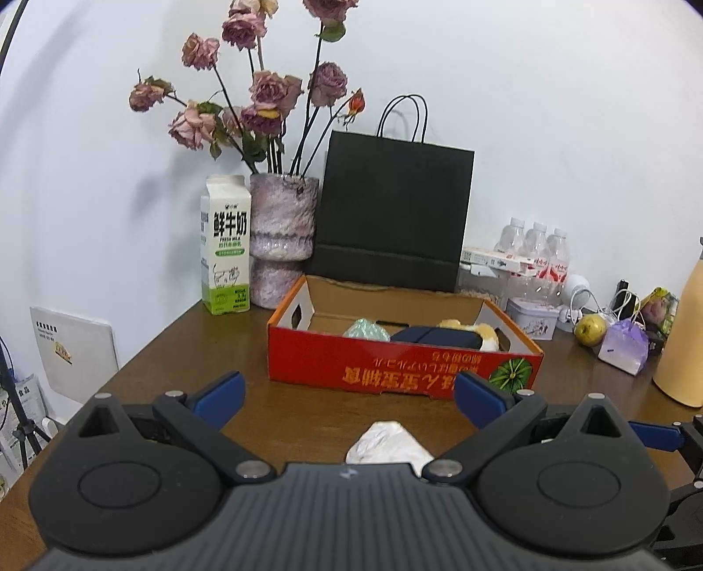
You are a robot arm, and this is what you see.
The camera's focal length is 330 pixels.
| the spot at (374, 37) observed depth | 0.532 metres |
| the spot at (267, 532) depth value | 0.041 metres |
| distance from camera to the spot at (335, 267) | 0.560 metres |
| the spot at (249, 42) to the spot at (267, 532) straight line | 0.506 metres |
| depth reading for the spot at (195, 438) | 0.068 metres |
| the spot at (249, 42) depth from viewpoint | 0.342 metres |
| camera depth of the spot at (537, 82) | 0.547 metres |
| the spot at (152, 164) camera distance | 0.603 metres |
